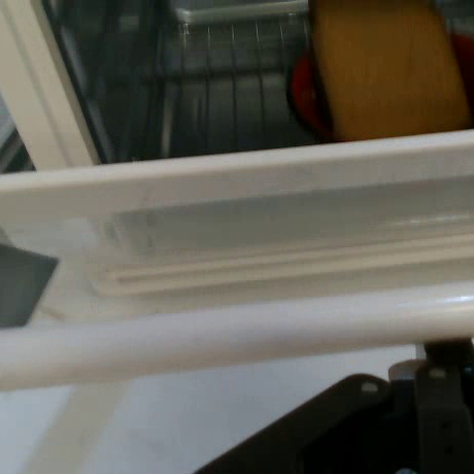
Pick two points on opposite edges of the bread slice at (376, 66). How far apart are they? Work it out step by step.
Real size ≈ 10.2 cm
Edges: (319, 72), (454, 58)
Size in pixels = sqrt((454 - 319)^2 + (72 - 58)^2) = 136 px
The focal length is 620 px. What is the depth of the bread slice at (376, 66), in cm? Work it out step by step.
Depth = focal length * real size / size in pixels = 620 * 10.2 / 136 = 46.5 cm
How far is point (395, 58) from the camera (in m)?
0.46
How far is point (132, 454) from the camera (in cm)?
38.0
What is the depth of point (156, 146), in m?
0.52
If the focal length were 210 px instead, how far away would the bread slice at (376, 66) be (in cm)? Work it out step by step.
Depth = focal length * real size / size in pixels = 210 * 10.2 / 136 = 15.8 cm
